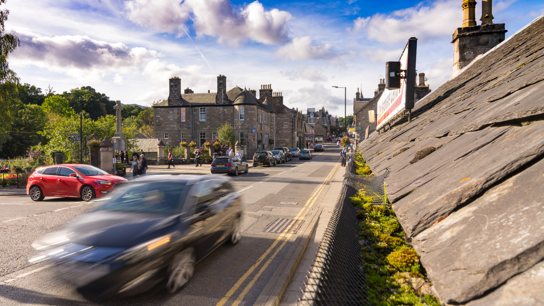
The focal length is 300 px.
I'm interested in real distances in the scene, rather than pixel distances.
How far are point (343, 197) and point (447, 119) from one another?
2424 millimetres

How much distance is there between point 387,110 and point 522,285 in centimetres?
1033

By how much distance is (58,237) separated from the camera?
4.84m

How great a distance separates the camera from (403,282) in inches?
113

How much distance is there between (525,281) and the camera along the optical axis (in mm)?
860

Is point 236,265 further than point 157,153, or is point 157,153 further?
point 157,153

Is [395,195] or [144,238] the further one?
[144,238]

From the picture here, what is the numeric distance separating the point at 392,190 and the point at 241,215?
5.42m

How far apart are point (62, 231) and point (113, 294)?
1.72m

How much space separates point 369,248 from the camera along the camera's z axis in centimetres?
402

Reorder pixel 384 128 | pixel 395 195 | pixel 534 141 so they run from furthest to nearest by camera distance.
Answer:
1. pixel 384 128
2. pixel 395 195
3. pixel 534 141

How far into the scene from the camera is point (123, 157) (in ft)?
85.4

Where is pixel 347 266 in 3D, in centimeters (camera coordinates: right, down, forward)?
(84, 125, 332)

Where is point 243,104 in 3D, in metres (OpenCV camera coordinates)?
(-3.93, -6.84, 42.28)

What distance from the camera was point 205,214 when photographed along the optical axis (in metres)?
5.74

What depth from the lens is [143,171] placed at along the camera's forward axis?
2059 cm

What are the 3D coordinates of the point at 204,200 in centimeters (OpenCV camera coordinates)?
(-133, 94, 591)

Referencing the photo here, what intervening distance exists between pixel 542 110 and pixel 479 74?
4.86 meters

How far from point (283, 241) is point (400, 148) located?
3.96 m

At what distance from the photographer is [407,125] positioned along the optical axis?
6504mm

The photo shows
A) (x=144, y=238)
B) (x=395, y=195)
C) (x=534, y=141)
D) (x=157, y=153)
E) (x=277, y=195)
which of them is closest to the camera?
(x=534, y=141)

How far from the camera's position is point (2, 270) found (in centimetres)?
552
